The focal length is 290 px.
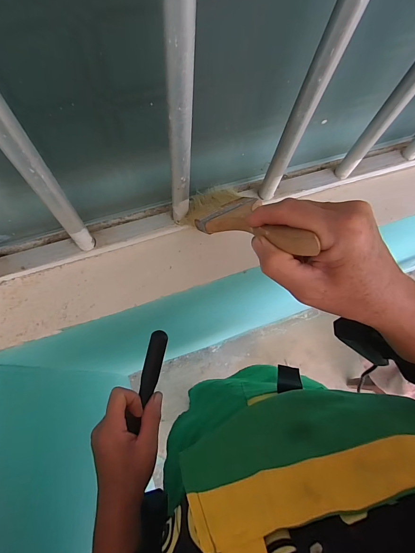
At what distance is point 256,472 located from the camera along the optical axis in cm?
23.9

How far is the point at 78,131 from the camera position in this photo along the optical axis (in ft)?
0.735

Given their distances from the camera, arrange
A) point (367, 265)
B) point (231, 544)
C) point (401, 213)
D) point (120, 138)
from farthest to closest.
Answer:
point (401, 213) > point (120, 138) > point (231, 544) > point (367, 265)

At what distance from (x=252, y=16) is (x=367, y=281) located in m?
0.219

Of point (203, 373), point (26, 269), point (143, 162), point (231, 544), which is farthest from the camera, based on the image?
point (203, 373)

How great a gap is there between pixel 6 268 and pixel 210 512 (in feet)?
1.001

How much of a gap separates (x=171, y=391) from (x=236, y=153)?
1176mm

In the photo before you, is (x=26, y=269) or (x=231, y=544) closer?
(x=231, y=544)

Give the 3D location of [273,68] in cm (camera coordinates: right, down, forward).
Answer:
(5.7, -18.2, 24.3)

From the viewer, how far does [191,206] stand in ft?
1.109

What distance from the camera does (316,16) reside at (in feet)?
0.686

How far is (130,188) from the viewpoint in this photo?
32.0cm

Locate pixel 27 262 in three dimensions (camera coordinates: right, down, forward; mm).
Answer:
(-205, -17, 325)

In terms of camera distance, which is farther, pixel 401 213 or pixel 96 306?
pixel 401 213

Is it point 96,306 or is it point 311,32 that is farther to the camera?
point 96,306

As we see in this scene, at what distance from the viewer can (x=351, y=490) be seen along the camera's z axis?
209mm

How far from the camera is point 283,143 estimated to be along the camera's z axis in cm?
28.9

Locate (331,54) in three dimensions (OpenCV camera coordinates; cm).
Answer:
(8.9, -16.1, 20.1)

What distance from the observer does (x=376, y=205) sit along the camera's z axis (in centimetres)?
40.8

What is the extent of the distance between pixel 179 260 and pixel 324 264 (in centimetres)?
18.9

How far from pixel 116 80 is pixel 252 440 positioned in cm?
30.3

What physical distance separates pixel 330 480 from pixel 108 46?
1.074 feet

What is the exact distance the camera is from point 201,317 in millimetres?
1347
